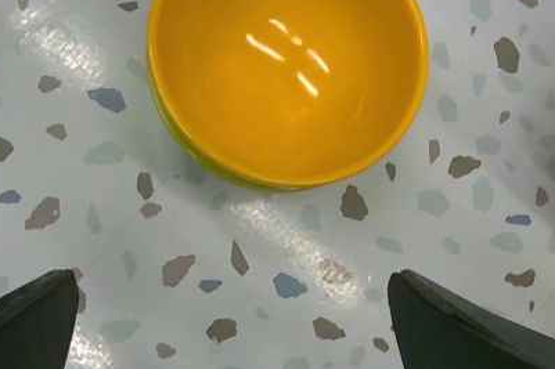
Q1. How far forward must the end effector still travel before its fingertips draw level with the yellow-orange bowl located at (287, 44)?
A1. About 14.4 cm.

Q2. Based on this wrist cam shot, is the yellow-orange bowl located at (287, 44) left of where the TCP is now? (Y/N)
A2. N

